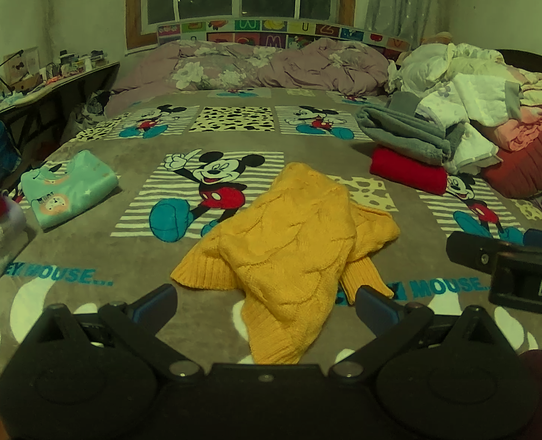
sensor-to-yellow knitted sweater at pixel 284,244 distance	32.8 cm.
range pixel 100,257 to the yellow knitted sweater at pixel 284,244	29.2 cm.
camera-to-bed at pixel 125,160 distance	65.9 cm.
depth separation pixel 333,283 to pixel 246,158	37.4 cm.
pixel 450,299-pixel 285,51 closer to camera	Pixel 450,299.
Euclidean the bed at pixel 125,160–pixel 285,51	132.9 cm.
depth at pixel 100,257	37.7 cm.
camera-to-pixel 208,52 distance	141.6 cm.
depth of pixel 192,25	144.4 cm.
